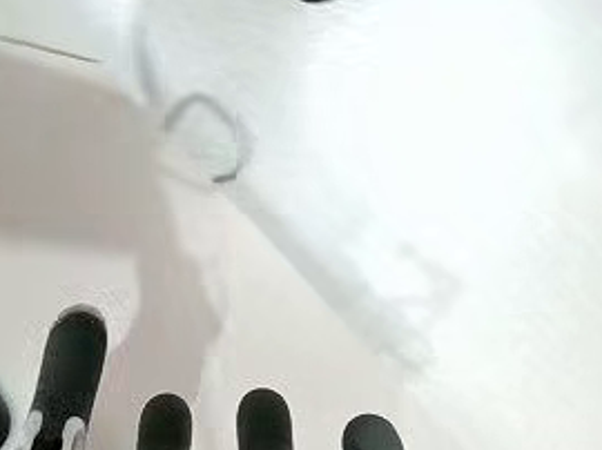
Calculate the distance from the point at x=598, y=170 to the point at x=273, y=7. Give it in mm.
Somewhere around 301 mm.
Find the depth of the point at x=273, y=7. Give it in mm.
601 mm, roughly.
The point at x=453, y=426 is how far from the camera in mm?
It's 666 mm away.
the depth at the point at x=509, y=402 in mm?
Estimated at 667 mm.
